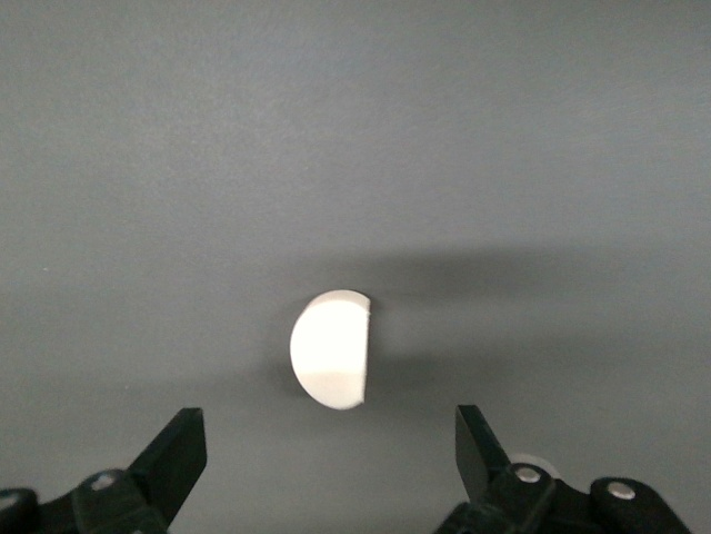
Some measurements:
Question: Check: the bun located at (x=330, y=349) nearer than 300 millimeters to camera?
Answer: yes

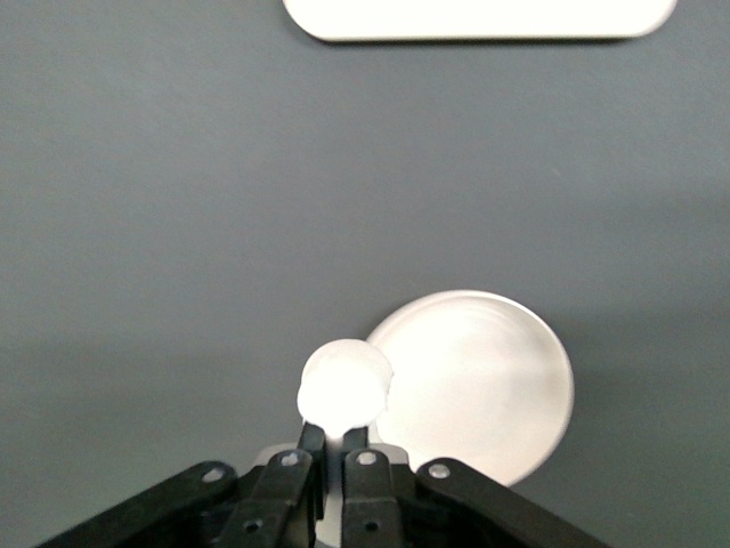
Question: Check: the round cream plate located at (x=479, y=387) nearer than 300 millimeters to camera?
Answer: no

